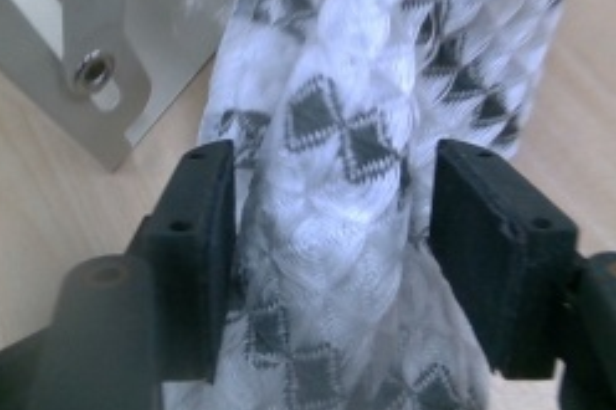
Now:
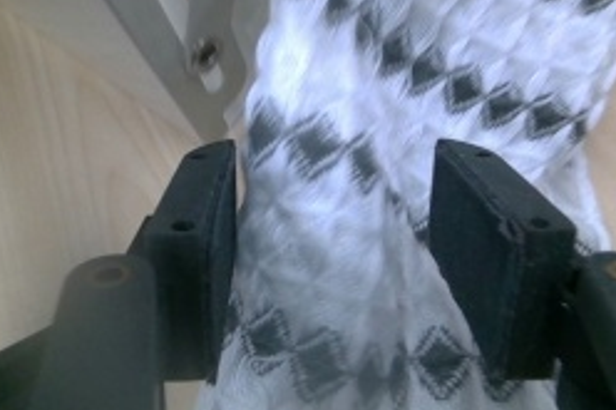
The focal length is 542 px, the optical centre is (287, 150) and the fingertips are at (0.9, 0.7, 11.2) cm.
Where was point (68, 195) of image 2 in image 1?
out of view
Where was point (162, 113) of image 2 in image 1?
[54, 130]
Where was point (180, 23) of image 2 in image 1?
[54, 36]
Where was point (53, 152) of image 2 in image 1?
out of view
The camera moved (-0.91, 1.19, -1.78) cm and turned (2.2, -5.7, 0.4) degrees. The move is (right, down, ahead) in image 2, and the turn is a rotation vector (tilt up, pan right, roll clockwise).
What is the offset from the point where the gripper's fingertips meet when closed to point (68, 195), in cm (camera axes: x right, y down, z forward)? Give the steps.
In image 1: out of view, so can't triangulate
Depth ~ 17.1 cm
Right of the camera = (x - centre x) * depth / focal length = (68 - 287) * 17.1 / 542 = -6.9 cm
Down from the camera = (y - centre y) * depth / focal length = (195 - 150) * 17.1 / 542 = 1.4 cm
From the fingertips = (right, down, depth) - fingertips = (-6.9, 1.4, 17.1) - (0.9, 0.7, 11.2) = (-7.8, 0.7, 5.9) cm
Between the fingers? no
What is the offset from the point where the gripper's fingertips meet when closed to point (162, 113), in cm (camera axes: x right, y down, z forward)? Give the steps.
In image 1: (54, 130)
Lens distortion: small
Corrected for the turn = (54, 130) rotated by (-2.2, 5.7, -0.4) degrees = (116, 153)
Shift in x = 116 - 162 = -46 px
Pixels from centre = 116 - 287 = -171 px
Depth = (focal length * move right - pixels from centre * move ahead) / shift = (542 * (-0.91) - (-171) * (-1.78)) / (-46) = (-493.22 - 304.38) / (-46) = -797.6 / (-46) = 17.3 cm
Right of the camera = (x - centre x) * depth / focal length = (162 - 287) * 17.3 / 542 = -4.0 cm
Down from the camera = (y - centre y) * depth / focal length = (113 - 150) * 17.3 / 542 = -1.2 cm
From the fingertips = (right, down, depth) - fingertips = (-4.0, -1.2, 17.3) - (0.9, 0.7, 11.2) = (-4.9, -1.9, 6.1) cm
Between the fingers? no
